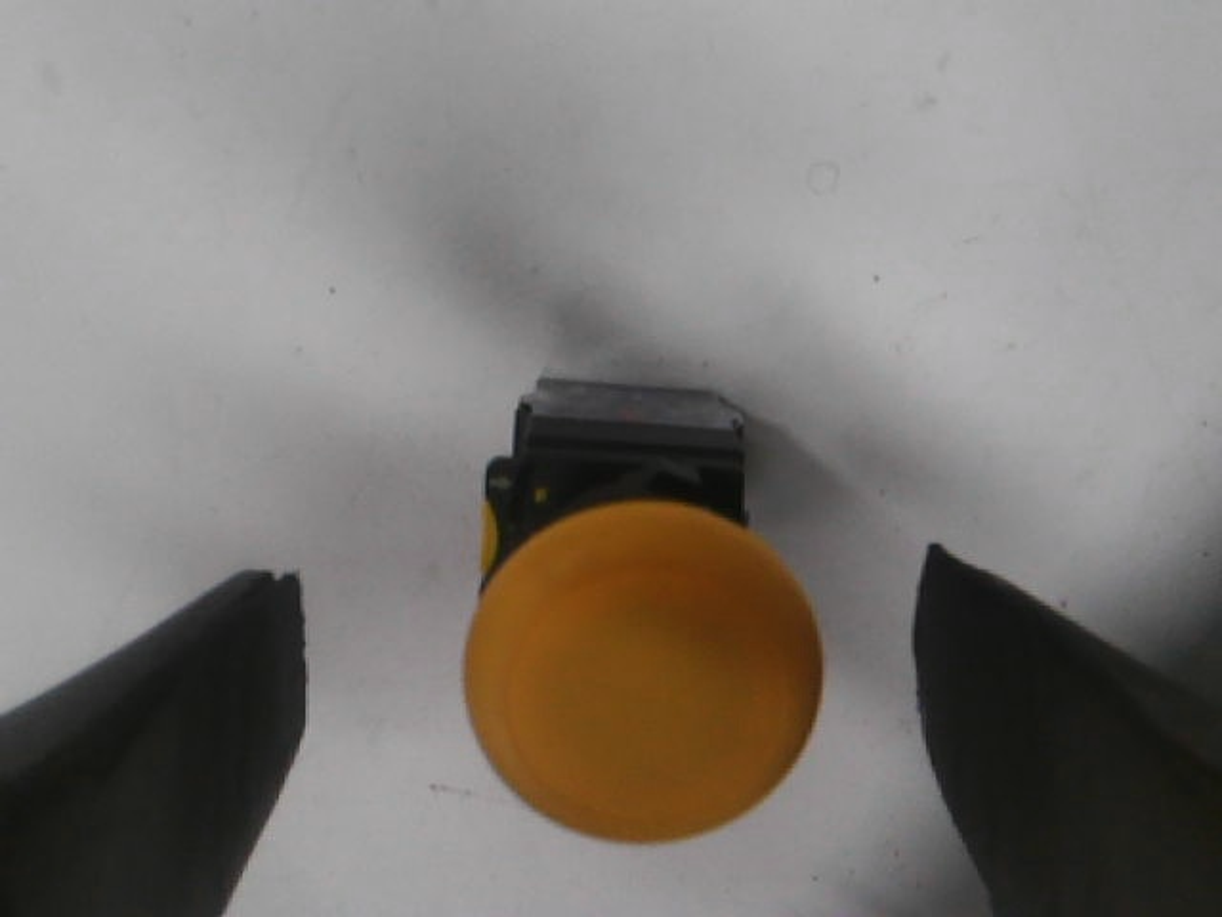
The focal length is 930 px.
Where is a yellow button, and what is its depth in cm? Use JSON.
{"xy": [646, 658], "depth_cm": 9.8}
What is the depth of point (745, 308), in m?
0.166
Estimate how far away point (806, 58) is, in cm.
15.6
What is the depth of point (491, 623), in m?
0.099
